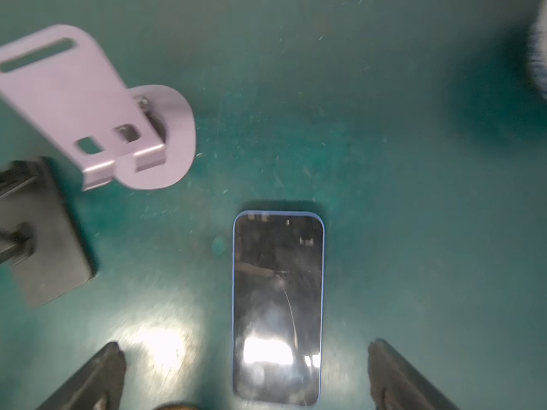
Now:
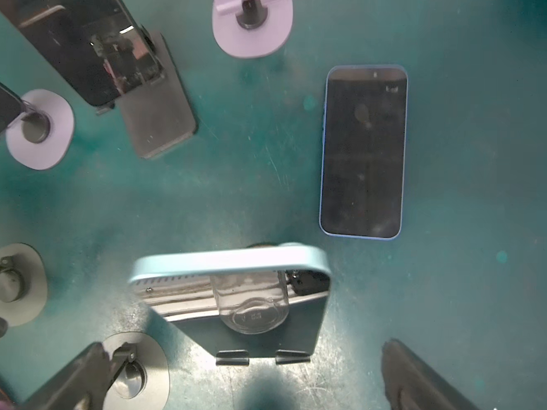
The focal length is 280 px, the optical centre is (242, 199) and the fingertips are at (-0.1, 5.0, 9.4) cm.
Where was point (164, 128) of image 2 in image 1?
[56, 276]
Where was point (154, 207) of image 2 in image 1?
[53, 359]
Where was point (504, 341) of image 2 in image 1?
out of view
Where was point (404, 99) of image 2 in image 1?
[320, 251]
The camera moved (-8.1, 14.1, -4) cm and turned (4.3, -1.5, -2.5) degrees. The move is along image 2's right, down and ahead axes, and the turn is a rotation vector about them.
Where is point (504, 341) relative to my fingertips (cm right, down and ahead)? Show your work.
In image 1: out of view, so can't triangulate
Depth ≈ 23.4 cm
Right of the camera ≈ 21.9 cm
Down from the camera ≈ 11.2 cm
From the fingertips = (right, down, depth) - fingertips = (21.9, 11.2, 23.4) - (-0.1, 5.0, 9.4) = (22.0, 6.2, 14.0) cm
Between the fingers? no
